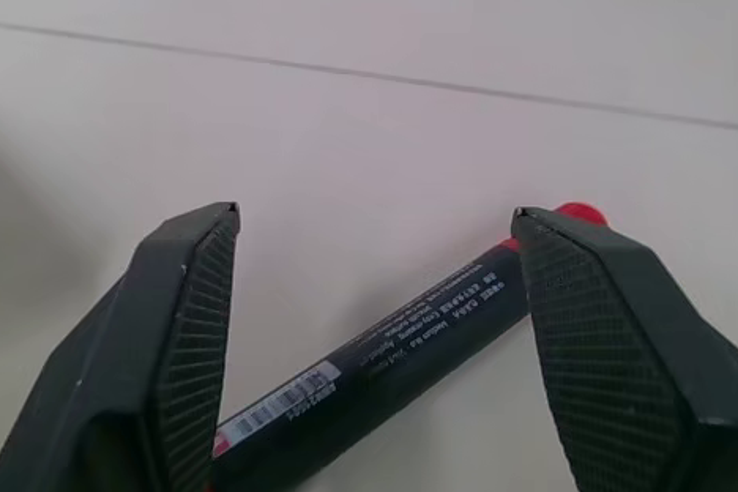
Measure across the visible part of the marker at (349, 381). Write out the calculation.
Actual size ≈ 1.7 cm
Edges: (328, 354), (381, 423)
Size in the image = sqrt((381 - 328)^2 + (423 - 354)^2) = 87 px
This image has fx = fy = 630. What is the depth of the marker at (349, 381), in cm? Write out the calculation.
Distance = focal length * actual size / size in the image = 630 * 1.7 / 87 = 12.3 cm
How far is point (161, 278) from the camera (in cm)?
7.0
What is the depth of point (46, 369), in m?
0.064
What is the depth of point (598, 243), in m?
0.078
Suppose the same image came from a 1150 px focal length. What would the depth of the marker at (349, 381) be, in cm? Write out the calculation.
Distance = focal length * actual size / size in the image = 1150 * 1.7 / 87 = 22.5 cm
